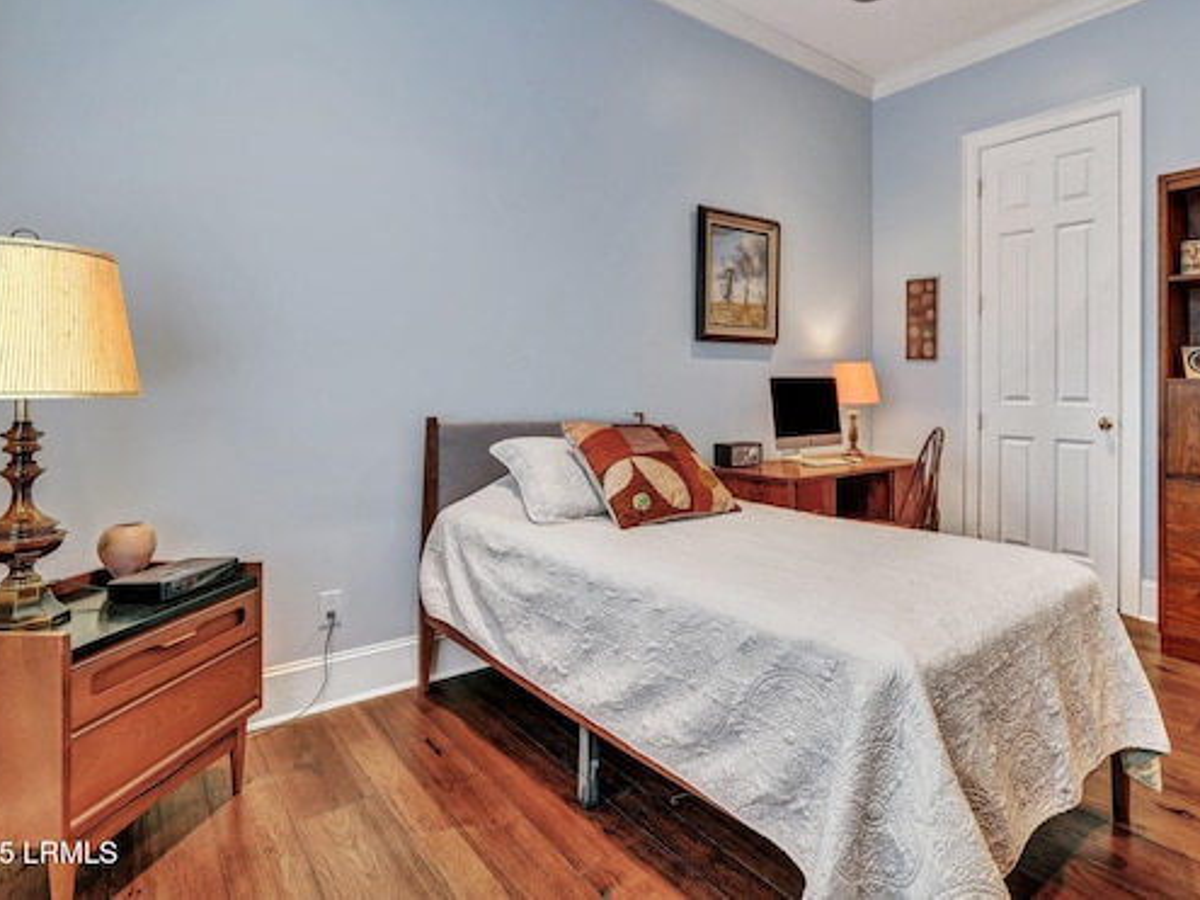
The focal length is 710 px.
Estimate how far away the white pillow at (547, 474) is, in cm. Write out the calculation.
Endpoints: (489, 448), (606, 517)
Physical size ≈ 46.2 cm
Apparent size = √((606 - 489)² + (517 - 448)²) = 136 px
Depth = focal length · physical size / apparent size = 710 · 46.2 / 136 = 241.2 cm
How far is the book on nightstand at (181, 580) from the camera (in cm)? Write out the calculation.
Endpoints: (110, 600), (238, 558)
Physical size ≈ 31.7 cm
Apparent size = √((238 - 110)² + (600 - 558)²) = 135 px
Depth = focal length · physical size / apparent size = 710 · 31.7 / 135 = 166.7 cm
